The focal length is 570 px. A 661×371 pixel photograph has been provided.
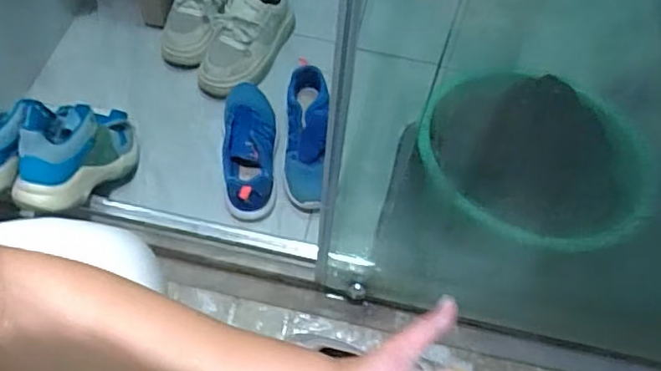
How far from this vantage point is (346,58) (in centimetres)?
120.9

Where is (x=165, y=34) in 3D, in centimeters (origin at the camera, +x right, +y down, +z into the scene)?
(-33.6, -30.7, 115.7)

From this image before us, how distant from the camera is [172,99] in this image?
1122mm

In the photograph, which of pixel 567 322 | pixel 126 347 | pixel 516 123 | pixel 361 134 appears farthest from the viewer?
pixel 361 134

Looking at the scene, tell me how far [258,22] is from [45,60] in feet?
1.48

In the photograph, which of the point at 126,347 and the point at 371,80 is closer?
the point at 126,347

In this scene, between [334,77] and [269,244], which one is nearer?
[269,244]

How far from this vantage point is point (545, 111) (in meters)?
1.00

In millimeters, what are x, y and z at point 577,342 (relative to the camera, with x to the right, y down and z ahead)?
(383, 243, 882)

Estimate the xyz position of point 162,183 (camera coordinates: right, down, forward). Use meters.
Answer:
(-0.293, -0.004, 0.994)

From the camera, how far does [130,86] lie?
1.14 m

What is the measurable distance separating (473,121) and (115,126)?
2.107 feet

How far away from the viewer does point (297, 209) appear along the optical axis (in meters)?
1.00

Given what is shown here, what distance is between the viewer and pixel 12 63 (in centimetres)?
110.5

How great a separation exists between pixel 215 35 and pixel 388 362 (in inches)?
33.28

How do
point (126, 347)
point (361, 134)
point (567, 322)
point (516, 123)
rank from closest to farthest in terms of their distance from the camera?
1. point (126, 347)
2. point (567, 322)
3. point (516, 123)
4. point (361, 134)

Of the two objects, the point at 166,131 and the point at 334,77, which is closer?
the point at 166,131

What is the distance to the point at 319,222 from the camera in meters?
0.99

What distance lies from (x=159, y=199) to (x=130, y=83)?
0.30 meters

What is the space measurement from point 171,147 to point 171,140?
0.069 feet

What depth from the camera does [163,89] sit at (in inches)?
44.68

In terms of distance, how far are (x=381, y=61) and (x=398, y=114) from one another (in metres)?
0.14

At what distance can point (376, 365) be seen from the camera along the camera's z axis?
0.43m
